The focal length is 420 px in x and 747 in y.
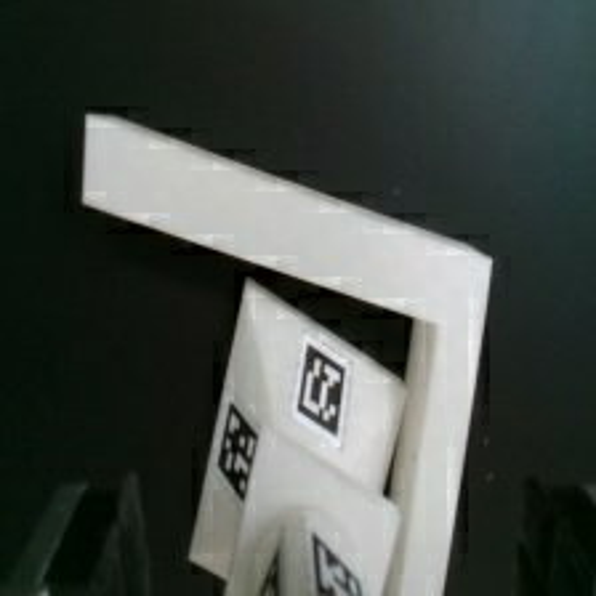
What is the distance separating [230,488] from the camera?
0.204 meters

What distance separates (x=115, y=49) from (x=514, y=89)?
18.7 centimetres

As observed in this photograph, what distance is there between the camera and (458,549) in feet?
0.746

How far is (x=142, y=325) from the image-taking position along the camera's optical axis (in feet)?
0.676

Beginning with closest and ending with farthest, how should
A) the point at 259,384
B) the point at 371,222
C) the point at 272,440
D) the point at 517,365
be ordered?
the point at 272,440 → the point at 371,222 → the point at 259,384 → the point at 517,365

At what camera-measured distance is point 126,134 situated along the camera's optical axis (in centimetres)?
16.5

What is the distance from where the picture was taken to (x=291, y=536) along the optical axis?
0.138 m

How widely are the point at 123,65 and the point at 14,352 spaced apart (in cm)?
9.6

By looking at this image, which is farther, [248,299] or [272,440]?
[248,299]

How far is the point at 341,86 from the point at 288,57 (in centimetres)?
2.6

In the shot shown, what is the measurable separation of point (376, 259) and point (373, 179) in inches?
1.43

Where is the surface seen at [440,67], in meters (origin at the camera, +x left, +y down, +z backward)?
(-0.065, -0.060, -0.199)

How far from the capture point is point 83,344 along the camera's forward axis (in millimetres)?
206

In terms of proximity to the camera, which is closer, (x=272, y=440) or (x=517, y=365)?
(x=272, y=440)

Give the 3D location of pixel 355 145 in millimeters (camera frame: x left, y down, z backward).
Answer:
(-25, -40, -201)

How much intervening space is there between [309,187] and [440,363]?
0.247 feet

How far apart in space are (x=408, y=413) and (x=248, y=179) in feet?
0.327

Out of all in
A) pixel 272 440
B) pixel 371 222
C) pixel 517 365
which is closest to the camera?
pixel 272 440

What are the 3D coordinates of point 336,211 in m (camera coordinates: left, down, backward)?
(-0.014, -0.019, -0.173)

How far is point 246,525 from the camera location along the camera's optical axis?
0.505 ft

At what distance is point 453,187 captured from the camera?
206mm

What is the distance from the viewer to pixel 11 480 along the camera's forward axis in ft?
0.695

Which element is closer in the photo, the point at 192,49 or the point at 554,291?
the point at 192,49
